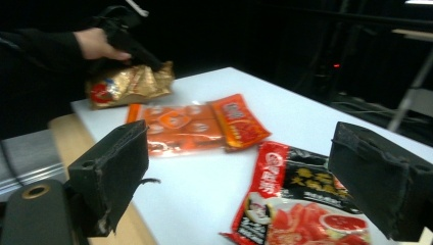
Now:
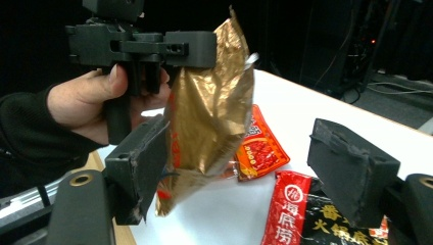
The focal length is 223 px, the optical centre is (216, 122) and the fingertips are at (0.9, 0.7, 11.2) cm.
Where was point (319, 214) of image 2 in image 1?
[295, 174]
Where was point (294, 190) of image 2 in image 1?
[274, 156]
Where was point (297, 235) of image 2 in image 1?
[278, 187]
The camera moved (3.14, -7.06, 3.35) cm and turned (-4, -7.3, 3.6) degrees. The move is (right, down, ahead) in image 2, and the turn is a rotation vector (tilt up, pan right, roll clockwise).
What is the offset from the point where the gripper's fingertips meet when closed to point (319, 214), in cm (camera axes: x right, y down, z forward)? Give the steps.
Match in image 1: (295, 174)
Lens distortion: small
Without the rotation = (295, 174) rotated by (4, 7.3, -3.6) degrees = (330, 154)
Disparity in y = 154 - 214 = -60 px
Pixels from centre = 154 - 122 = 32 px
Depth = (focal length × move down - pixels from centre × move ahead) / disparity = (223 × (-7.06) - 32 × 3.35) / (-60) = (-1574.38 - 107.2) / (-60) = -1681.58 / (-60) = 28.0 cm
Right of the camera ≈ 13.1 cm
Down from the camera ≈ 11.8 cm
From the fingertips = (right, down, depth) - fingertips = (13.1, 11.8, 28.0) - (0.9, 0.7, 11.2) = (12.2, 11.1, 16.8) cm
Between the fingers? no
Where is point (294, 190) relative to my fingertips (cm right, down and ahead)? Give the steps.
Match in image 1: (274, 156)
Lens distortion: small
Without the rotation = (274, 156) rotated by (4, 7.3, -3.6) degrees = (307, 137)
Disparity in y = 137 - 190 = -53 px
Pixels from centre = 137 - 122 = 15 px
Depth = (focal length × move down - pixels from centre × move ahead) / disparity = (223 × (-7.06) - 15 × 3.35) / (-53) = (-1574.38 - 50.25) / (-53) = -1624.63 / (-53) = 30.7 cm
Right of the camera ≈ 10.9 cm
Down from the camera ≈ 9.5 cm
From the fingertips = (right, down, depth) - fingertips = (10.9, 9.5, 30.7) - (0.9, 0.7, 11.2) = (10.0, 8.8, 19.5) cm
Between the fingers? no
